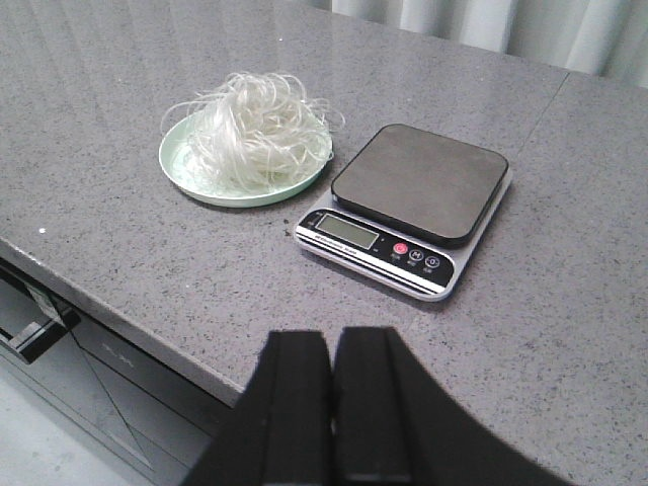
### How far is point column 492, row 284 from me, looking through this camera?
42.4 centimetres.

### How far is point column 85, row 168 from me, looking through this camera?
54.0 centimetres.

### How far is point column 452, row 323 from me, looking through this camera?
39.5 centimetres.

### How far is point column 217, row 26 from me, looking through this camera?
81.6 centimetres.

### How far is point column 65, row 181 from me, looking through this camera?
52.4 centimetres.

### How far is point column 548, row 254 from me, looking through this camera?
44.9 centimetres.

